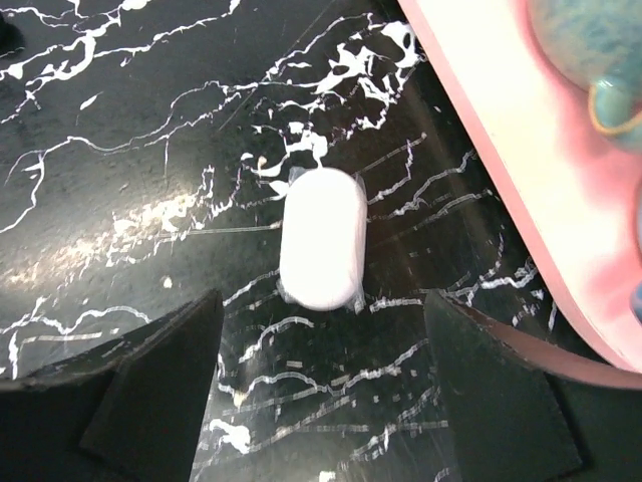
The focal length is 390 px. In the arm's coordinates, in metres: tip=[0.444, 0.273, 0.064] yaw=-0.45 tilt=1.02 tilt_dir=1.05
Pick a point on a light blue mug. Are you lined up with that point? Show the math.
Light blue mug: at (589, 37)
Spot straight below the gripper: (312, 297)
Offset right in the picture: about 0.107 m
Offset up in the picture: about 0.102 m
Picture right, in the arm's axes = (cos(yaw), sin(yaw)) = (cos(-0.45), sin(-0.45)) = (0.900, -0.435)
Picture up, in the arm's axes = (-sin(yaw), cos(yaw)) = (0.435, 0.900)
Move = offset right * picture right + offset up * picture up = 0.107 * (0.900, -0.435) + 0.102 * (0.435, 0.900) = (0.141, 0.045) m
Target = tip + move = (0.444, 0.273) + (0.141, 0.045) = (0.585, 0.318) m
Distance to move = sqrt(0.141^2 + 0.045^2) = 0.148 m
Lined up (within 0.02 m)? 0.148 >= 0.02, so no
